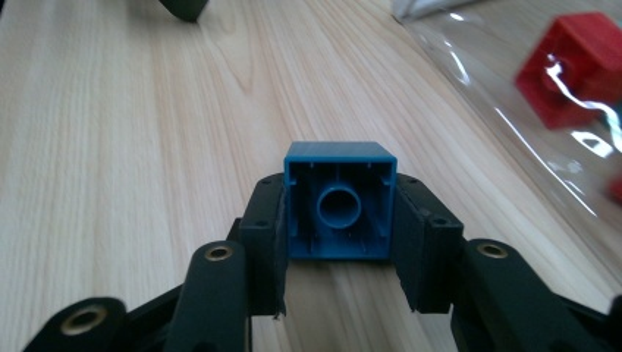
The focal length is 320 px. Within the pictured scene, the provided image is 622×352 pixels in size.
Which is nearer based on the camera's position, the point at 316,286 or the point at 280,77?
the point at 316,286

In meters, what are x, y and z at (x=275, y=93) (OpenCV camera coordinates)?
(-0.016, -0.039, 0.148)

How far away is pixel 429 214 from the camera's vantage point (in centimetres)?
7.0

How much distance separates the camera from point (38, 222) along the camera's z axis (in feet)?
0.39

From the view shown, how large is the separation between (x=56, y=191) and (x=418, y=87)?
0.519ft

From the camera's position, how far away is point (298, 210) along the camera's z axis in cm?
9.3

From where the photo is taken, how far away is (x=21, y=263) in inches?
4.32

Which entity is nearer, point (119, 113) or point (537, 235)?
point (537, 235)

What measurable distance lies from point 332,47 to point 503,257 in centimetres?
13.3

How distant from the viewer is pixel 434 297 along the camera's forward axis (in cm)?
7.2

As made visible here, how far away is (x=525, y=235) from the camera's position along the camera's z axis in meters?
0.11

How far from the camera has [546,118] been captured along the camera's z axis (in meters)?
0.13

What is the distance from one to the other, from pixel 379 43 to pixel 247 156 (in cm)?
9.3

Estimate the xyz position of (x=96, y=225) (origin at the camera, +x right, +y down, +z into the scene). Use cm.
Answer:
(-7.9, 1.8, 11.6)

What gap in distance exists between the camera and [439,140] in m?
0.13

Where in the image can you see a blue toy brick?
[338,200]

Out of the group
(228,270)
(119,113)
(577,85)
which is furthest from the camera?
(119,113)
